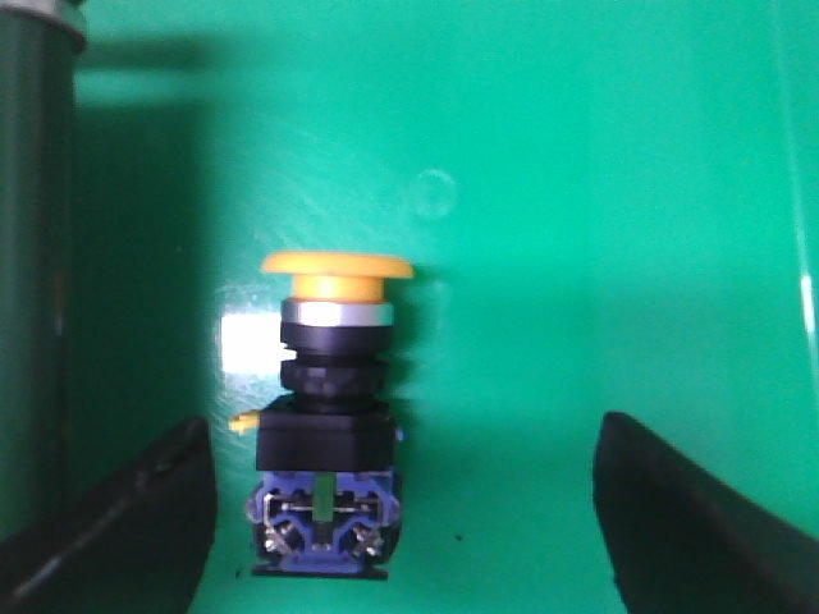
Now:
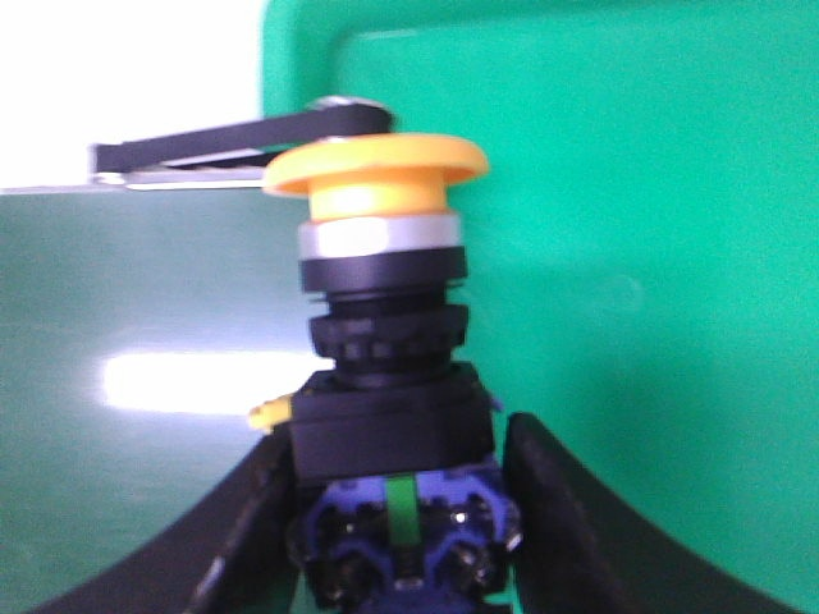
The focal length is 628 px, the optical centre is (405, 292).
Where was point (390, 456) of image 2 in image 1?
moved
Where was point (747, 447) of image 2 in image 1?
[566, 371]
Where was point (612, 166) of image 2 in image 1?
[401, 35]
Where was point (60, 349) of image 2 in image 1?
out of view
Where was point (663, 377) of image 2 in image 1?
[469, 296]
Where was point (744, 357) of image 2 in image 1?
[560, 265]
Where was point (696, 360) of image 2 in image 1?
[507, 272]
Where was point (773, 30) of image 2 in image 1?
out of view
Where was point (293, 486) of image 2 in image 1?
on the gripper
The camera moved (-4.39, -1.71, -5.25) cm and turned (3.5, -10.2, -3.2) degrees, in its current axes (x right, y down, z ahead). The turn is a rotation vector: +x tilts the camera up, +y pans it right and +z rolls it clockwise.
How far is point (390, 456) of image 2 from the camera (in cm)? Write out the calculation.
Same point in image 1: it moved, so can't triangulate
Depth by eye ≈ 8.9 cm
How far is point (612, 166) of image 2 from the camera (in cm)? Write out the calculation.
Same point in image 1: (401, 35)
Lens distortion: small
With the camera's turn undone = (401, 35) rotated by (-3.5, 10.2, 3.2) degrees = (526, 78)
Shift in y = 78 - 166 = -88 px
Pixels from centre = 78 - 292 = -214 px
Depth = (focal length * move down - pixels from centre * move ahead) / shift = (628 * (-1.71) - (-214) * (-5.25)) / (-88) = (-1073.88 - 1123.5) / (-88) = -2197.38 / (-88) = 25.0 cm
